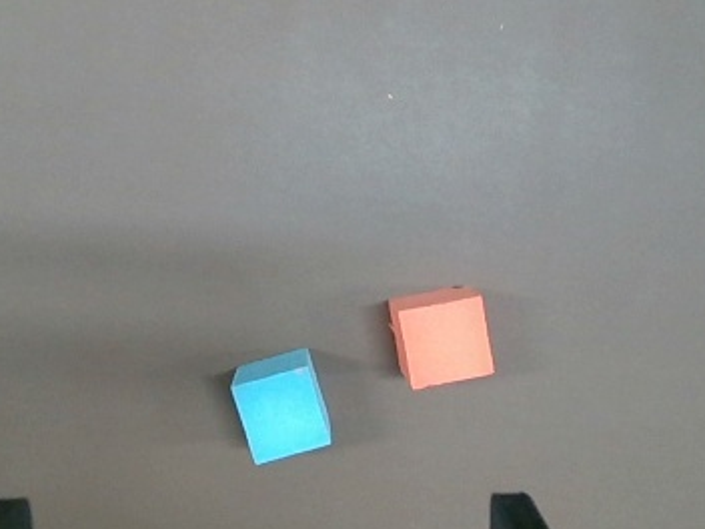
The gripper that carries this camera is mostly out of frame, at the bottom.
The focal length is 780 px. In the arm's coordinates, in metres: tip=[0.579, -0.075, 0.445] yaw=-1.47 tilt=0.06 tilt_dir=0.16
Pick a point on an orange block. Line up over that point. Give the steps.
Orange block: at (441, 337)
Spot straight below the gripper: (298, 264)
Gap right in the picture ≈ 0.104 m
Gap up in the picture ≈ -0.048 m
Picture right, in the arm's axes = (cos(yaw), sin(yaw)) = (cos(-1.47), sin(-1.47)) = (0.101, -0.995)
Picture up, in the arm's axes = (-sin(yaw), cos(yaw)) = (0.995, 0.101)
Move = gap right × picture right + gap up × picture up = 0.104 × (0.101, -0.995) + (-0.048) × (0.995, 0.101) = (-0.037, -0.108) m
Goal = tip + move = (0.579, -0.075) + (-0.037, -0.108) = (0.542, -0.183) m
Length of the move = √((-0.037)² + (-0.108)²) = 0.114 m
Already lined up (within 0.02 m)? 0.114 ≥ 0.02, so no
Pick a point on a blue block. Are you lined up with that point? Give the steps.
Blue block: at (283, 407)
Spot straight below the gripper: (298, 264)
Gap right in the picture ≈ -0.011 m
Gap up in the picture ≈ -0.098 m
Picture right, in the arm's axes = (cos(yaw), sin(yaw)) = (cos(-1.47), sin(-1.47)) = (0.101, -0.995)
Picture up, in the arm's axes = (-sin(yaw), cos(yaw)) = (0.995, 0.101)
Move = gap right × picture right + gap up × picture up = -0.011 × (0.101, -0.995) + (-0.098) × (0.995, 0.101) = (-0.099, 0.001) m
Goal = tip + move = (0.579, -0.075) + (-0.099, 0.001) = (0.480, -0.074) m
Length of the move = √((-0.099)² + 0.001²) = 0.099 m
Lined up (within 0.02 m)? 0.099 ≥ 0.02, so no
